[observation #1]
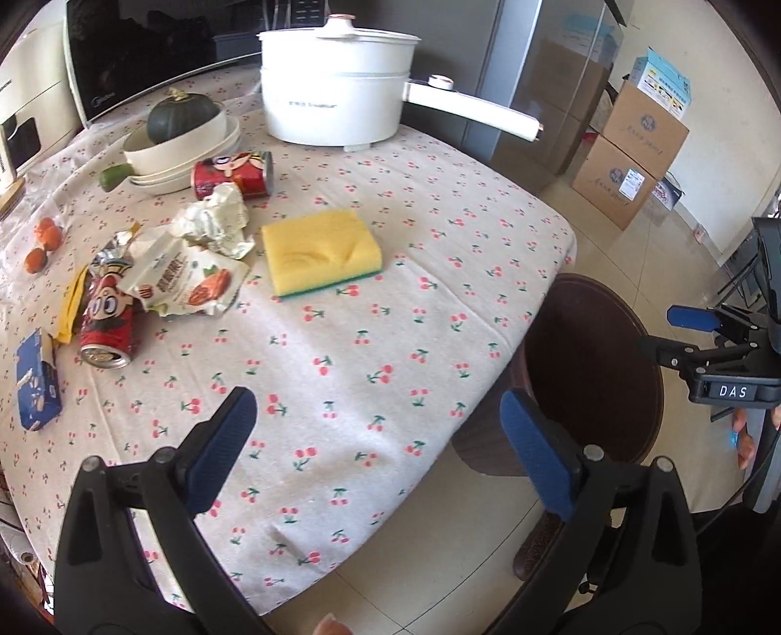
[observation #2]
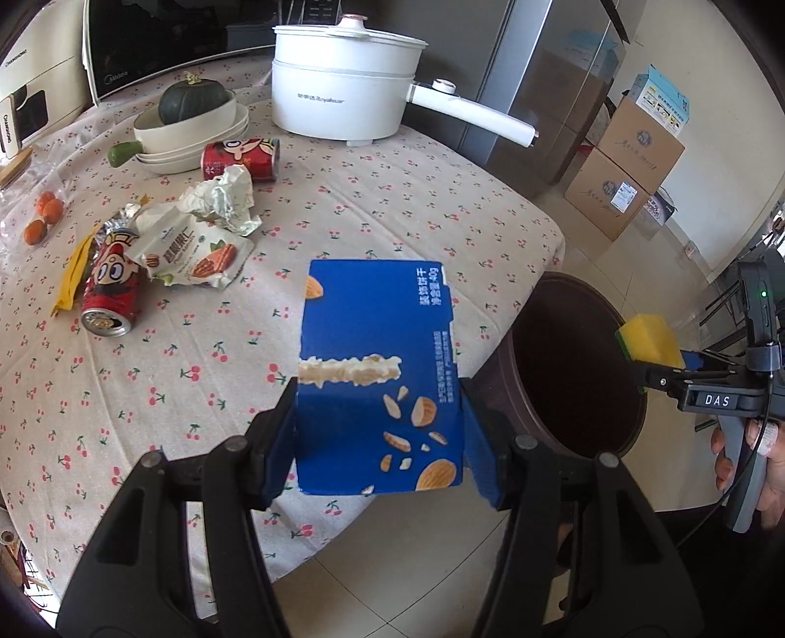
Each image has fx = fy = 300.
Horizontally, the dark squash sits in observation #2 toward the left.
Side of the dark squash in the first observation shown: left.
